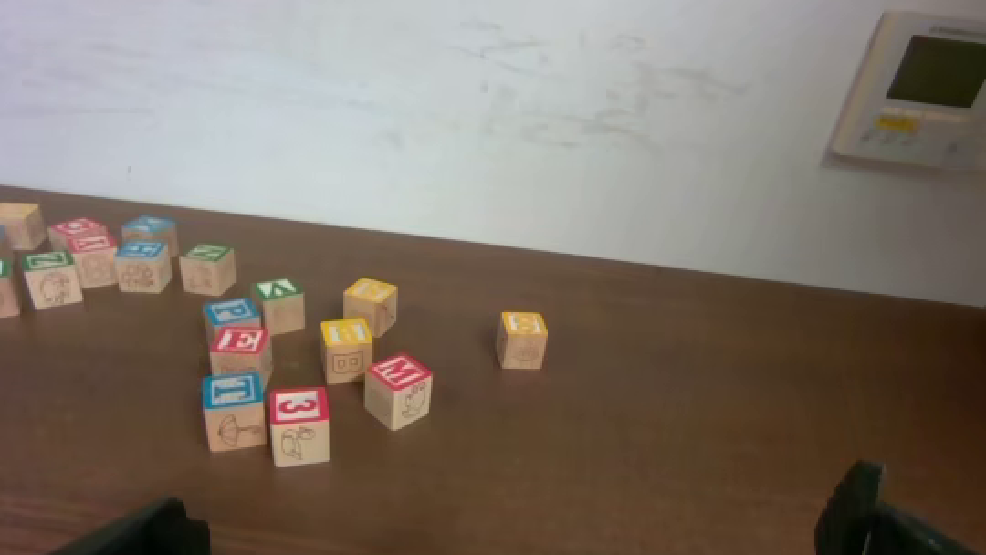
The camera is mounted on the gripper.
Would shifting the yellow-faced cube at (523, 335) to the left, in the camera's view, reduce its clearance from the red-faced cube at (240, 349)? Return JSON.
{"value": "yes"}
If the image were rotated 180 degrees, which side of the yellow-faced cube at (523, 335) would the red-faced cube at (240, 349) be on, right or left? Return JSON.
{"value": "right"}
